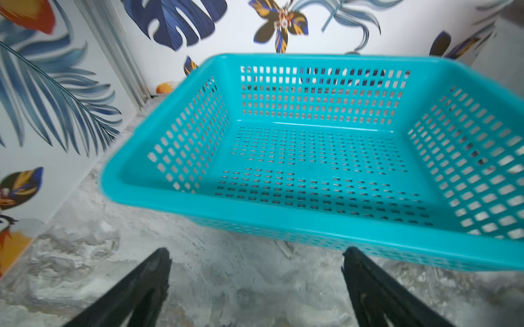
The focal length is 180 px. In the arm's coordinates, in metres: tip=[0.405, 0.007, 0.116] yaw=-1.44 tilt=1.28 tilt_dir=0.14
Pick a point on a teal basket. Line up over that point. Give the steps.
Teal basket: pixel (337, 152)
Where the gripper would land: (261, 300)
Gap right in the image ≈ 0.116 m
Gap up in the image ≈ 0.163 m
Image right, in the arm's axes = (cos(yaw), sin(yaw)) = (cos(-1.44), sin(-1.44)) = (0.130, -0.991)
Image up, in the arm's axes = (-sin(yaw), cos(yaw)) = (0.991, 0.130)
Move = gap right × image right + gap up × image up = 0.116 × (0.130, -0.991) + 0.163 × (0.991, 0.130) = (0.177, -0.094) m
Goal = tip + move = (0.405, 0.007) + (0.177, -0.094) = (0.582, -0.087) m
Length of the move = √(0.177² + (-0.094)²) = 0.200 m
Lined up before moving (within 0.02 m)? 0.200 ≥ 0.02, so no
